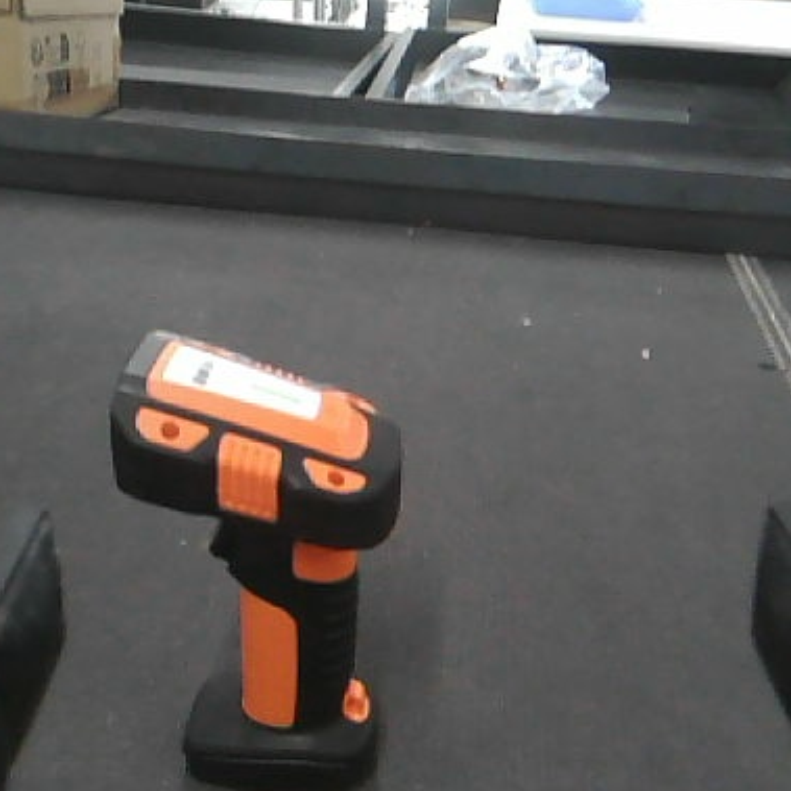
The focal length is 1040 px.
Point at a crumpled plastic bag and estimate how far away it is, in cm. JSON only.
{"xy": [512, 65], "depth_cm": 168.0}
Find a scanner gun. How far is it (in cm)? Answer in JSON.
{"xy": [266, 547], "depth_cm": 36.7}
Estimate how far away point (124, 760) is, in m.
0.429
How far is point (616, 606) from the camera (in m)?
0.526
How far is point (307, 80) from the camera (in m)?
1.745
